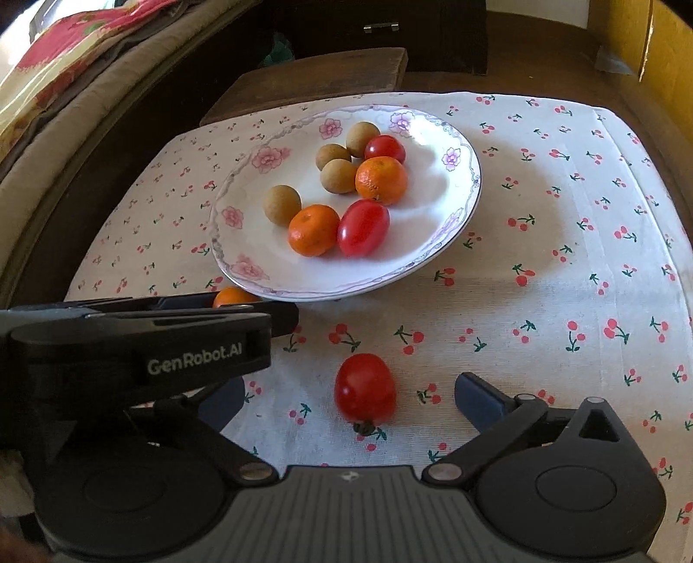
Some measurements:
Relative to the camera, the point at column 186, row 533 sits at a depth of 3.6 cm.
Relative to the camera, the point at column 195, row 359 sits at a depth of 8.6 cm.
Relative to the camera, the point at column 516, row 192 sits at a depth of 19.6 cm.
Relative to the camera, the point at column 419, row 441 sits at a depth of 14.5 cm.
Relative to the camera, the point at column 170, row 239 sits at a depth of 25.8 cm.
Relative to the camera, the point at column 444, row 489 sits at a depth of 5.3 cm.
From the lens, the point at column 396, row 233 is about 19.5 cm away.
